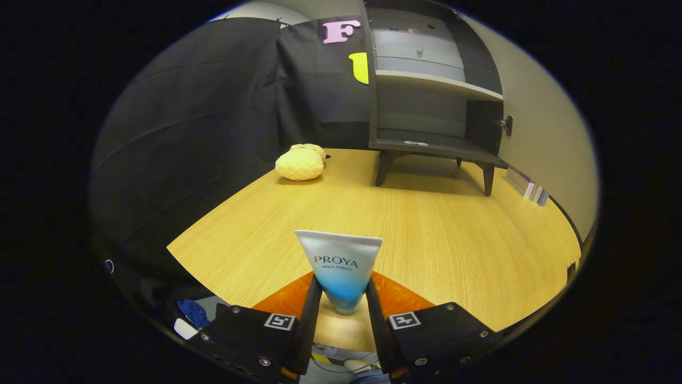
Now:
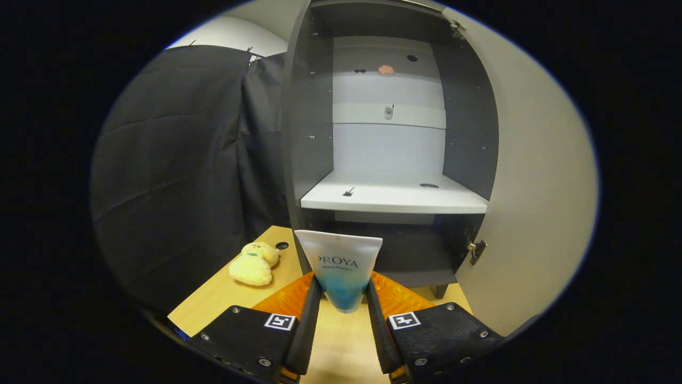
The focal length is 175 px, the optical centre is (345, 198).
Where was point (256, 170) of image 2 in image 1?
[294, 105]
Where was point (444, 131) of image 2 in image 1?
[463, 70]
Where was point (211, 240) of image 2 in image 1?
[242, 170]
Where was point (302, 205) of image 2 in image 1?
[377, 75]
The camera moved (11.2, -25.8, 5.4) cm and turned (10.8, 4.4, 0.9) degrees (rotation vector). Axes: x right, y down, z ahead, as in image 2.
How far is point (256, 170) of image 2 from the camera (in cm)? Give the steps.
Same point in image 1: (294, 105)
Lens distortion: too large to triangulate
Depth by eye ≈ 82.8 cm
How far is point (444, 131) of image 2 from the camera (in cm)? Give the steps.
Same point in image 1: (463, 70)
Lens distortion: too large to triangulate
Depth by eye ≈ 43.5 cm
